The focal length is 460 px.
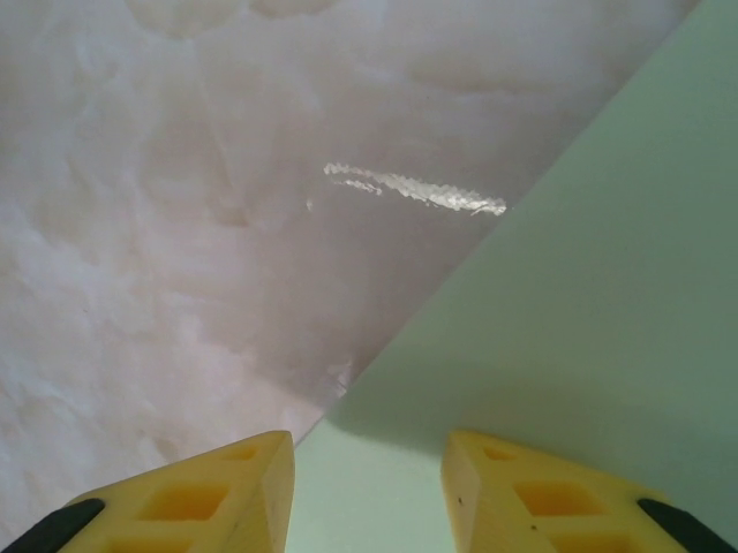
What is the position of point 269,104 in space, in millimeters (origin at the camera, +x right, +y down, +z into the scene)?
(-21, -36, 93)

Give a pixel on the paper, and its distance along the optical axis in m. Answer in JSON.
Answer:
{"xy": [577, 289], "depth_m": 0.075}

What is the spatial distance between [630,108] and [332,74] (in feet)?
0.168

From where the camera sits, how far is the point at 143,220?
0.380 ft

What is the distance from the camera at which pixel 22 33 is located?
0.120m

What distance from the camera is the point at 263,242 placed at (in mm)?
101

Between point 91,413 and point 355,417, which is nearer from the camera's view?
point 355,417

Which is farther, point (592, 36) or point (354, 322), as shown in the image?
point (354, 322)

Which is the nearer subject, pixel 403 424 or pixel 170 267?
pixel 403 424

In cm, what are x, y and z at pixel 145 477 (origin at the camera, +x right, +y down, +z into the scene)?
(-3.5, 3.1, 7.1)

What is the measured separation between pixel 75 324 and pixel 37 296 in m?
0.019

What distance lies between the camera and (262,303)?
105mm

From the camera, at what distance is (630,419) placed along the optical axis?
0.076 meters

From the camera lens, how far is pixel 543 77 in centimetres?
7.1

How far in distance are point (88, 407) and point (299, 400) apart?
8.5cm

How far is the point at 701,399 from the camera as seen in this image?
0.070 metres

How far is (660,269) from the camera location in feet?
0.227

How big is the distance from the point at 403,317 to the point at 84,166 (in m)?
0.097
